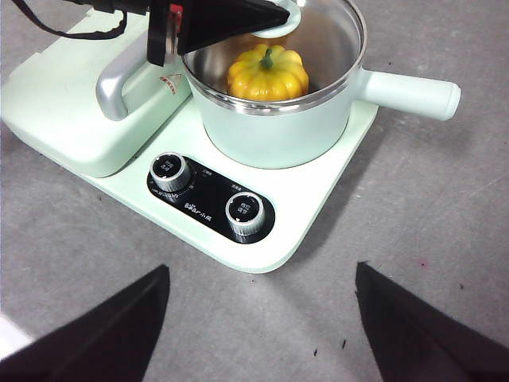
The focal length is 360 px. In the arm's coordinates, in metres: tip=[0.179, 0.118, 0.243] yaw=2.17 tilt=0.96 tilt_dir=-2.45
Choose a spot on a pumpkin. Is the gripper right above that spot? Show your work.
Pumpkin: pixel (268, 73)
Going straight down, the gripper lands at: (292, 367)
Gap right in the picture ≈ -0.007 m
Gap up in the picture ≈ 0.235 m
Picture right, in the arm's axes = (cos(yaw), sin(yaw)) = (cos(2.17), sin(2.17)) = (-0.564, 0.826)
Picture up, in the arm's axes = (-sin(yaw), cos(yaw)) = (-0.826, -0.564)
Move = gap right * picture right + gap up * picture up = -0.007 * (-0.564, 0.826) + 0.235 * (-0.826, -0.564) = (-0.190, -0.138) m
Goal = tip + move = (0.179, 0.118) + (-0.190, -0.138) = (-0.011, -0.020) m
Length of the move = sqrt((-0.190)^2 + (-0.138)^2) = 0.235 m
Lined up (within 0.02 m)? 0.235 >= 0.02, so no
